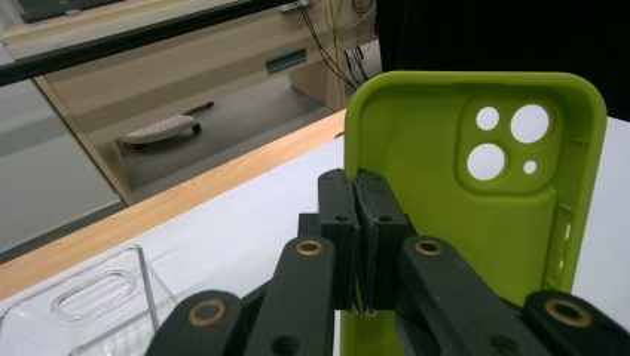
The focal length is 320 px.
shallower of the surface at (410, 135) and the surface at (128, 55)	the surface at (410, 135)
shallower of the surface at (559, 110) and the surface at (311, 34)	the surface at (559, 110)
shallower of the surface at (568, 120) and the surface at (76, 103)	the surface at (568, 120)
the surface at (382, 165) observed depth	0.098 m
